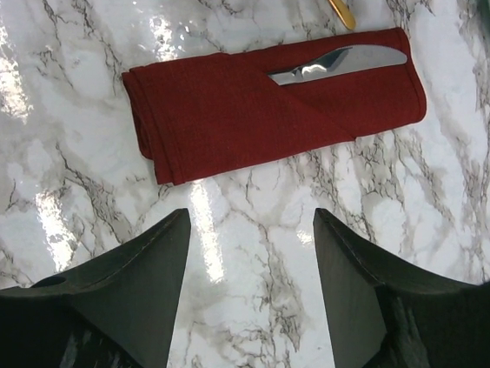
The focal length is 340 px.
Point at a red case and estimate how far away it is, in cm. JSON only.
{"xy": [219, 117], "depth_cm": 24.9}
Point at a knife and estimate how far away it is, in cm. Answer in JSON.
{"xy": [341, 60], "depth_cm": 29.0}
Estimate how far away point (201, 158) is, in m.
0.248
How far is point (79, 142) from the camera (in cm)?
24.1
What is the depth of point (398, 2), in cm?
32.8
